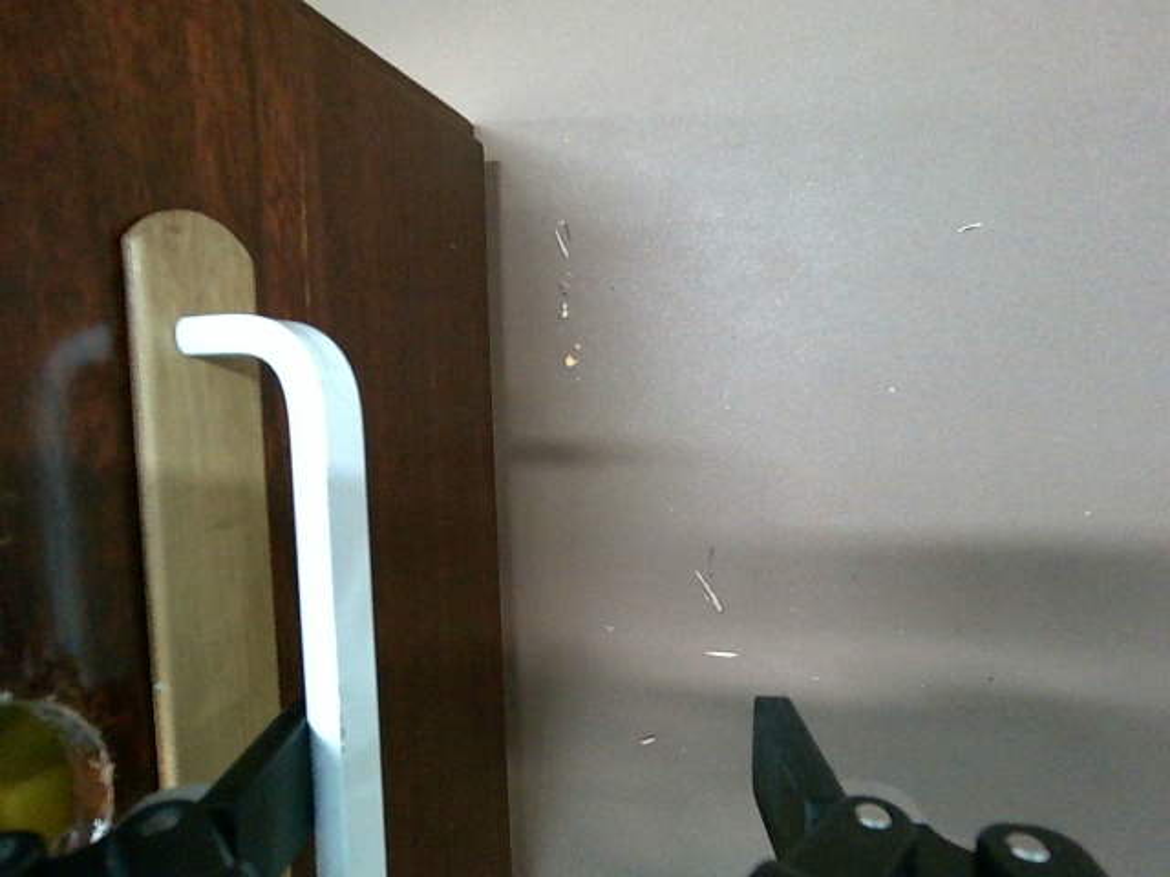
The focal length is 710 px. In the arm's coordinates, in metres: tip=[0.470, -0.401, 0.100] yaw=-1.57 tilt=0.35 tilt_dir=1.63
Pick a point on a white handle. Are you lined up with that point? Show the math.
White handle: pixel (311, 366)
Where the gripper would land: (661, 580)
Gap right in the image ≈ -0.027 m
Gap up in the image ≈ 0.081 m
Image right, in the arm's axes = (cos(yaw), sin(yaw)) = (cos(-1.57), sin(-1.57)) = (0.001, -1.000)
Image up, in the arm's axes = (-sin(yaw), cos(yaw)) = (1.000, 0.001)
Move = gap right * image right + gap up * image up = -0.027 * (0.001, -1.000) + 0.081 * (1.000, 0.001) = (0.081, 0.027) m
Goal = tip + move = (0.470, -0.401) + (0.081, 0.027) = (0.551, -0.374) m
Length of the move = sqrt(0.081^2 + 0.027^2) = 0.085 m
Lined up (within 0.02 m)? 0.085 >= 0.02, so no
